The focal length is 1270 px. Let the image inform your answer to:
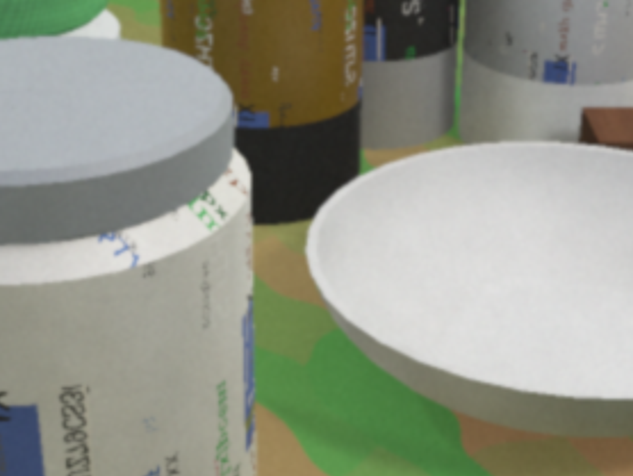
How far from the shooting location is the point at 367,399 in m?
0.382

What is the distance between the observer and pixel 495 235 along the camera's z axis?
447 mm

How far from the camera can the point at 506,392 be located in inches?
12.65

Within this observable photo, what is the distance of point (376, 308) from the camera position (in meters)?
0.403
